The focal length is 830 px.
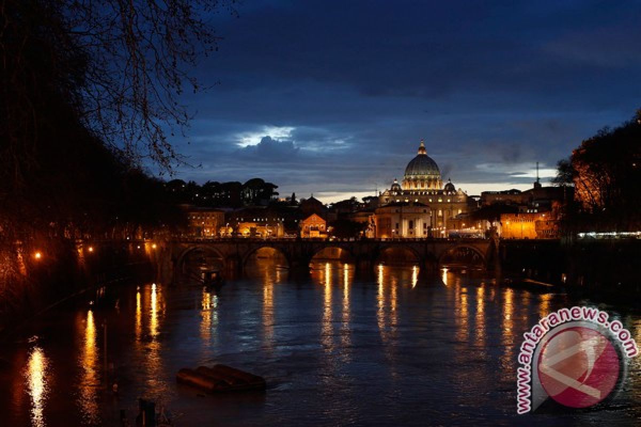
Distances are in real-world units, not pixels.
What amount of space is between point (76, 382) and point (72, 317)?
75.6 feet

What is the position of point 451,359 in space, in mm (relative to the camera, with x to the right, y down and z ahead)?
(6038, 6727, 38219)

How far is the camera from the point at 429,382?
32812mm

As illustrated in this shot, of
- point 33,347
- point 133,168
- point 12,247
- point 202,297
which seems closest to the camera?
point 133,168

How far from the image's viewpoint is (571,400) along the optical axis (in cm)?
3034

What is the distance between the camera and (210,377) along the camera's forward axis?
1220 inches

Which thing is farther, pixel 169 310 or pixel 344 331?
pixel 169 310

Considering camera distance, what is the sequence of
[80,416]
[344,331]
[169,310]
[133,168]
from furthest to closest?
1. [169,310]
2. [344,331]
3. [80,416]
4. [133,168]

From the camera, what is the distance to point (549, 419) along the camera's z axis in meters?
27.1

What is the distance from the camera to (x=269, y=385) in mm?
32156

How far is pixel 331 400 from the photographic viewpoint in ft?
98.3

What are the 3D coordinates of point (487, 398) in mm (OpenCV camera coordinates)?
(6071, 6711, 30094)

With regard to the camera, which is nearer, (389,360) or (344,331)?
(389,360)

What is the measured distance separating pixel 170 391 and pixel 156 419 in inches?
190

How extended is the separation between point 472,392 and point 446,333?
645 inches

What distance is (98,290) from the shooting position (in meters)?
76.9

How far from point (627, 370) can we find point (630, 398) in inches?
202

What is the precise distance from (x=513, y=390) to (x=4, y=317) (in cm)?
2717

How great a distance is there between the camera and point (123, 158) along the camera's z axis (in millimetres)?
13305

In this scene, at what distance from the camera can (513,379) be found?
3350 centimetres

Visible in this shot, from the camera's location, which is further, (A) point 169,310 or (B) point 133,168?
(A) point 169,310

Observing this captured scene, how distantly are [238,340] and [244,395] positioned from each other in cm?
1463

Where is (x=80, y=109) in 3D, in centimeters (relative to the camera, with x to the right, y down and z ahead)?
(-402, -174, 1393)
